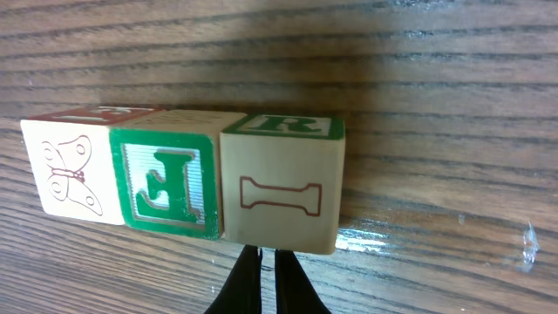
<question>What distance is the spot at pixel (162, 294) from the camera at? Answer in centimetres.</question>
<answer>13.0</answer>
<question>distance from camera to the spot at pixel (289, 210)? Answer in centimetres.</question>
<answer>7.1</answer>
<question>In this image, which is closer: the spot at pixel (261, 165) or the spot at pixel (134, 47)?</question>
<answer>spot at pixel (261, 165)</answer>
